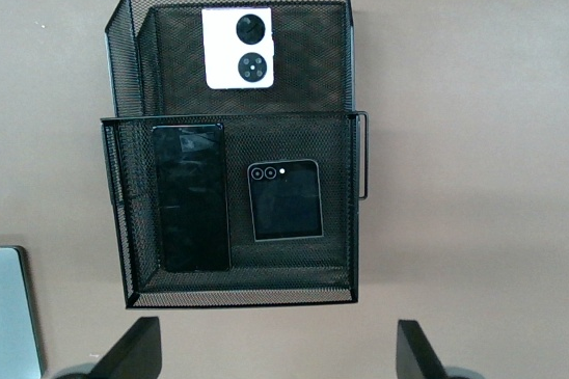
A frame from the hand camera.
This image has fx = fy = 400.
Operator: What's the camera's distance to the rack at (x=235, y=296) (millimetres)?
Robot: 435mm
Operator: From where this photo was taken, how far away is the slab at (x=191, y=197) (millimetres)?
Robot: 417mm
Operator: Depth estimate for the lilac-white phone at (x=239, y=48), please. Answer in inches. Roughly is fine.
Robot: 17in
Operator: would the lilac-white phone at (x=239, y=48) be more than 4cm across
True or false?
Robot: true
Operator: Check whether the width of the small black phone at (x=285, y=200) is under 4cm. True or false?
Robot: false
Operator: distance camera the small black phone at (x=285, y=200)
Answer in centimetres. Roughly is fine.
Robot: 41cm
